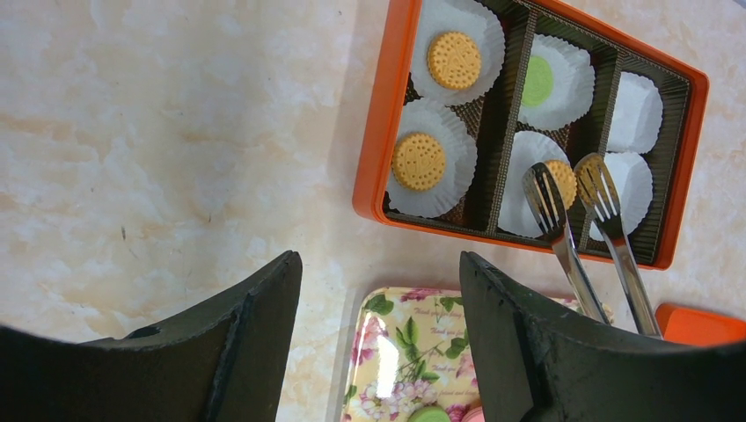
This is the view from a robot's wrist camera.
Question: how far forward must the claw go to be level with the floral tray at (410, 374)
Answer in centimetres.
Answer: About 2.8 centimeters.

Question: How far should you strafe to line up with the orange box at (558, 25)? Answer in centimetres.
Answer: 15.5 centimeters to the right, approximately.

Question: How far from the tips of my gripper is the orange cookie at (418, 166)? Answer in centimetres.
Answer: 17.9 centimeters from the fingertips.

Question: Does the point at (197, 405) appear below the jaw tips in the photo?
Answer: Yes.

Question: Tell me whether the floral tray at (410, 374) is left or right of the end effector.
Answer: Right, I think.

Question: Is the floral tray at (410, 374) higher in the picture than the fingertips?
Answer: No.

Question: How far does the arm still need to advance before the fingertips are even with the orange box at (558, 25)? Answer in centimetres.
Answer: Approx. 25.3 centimeters.

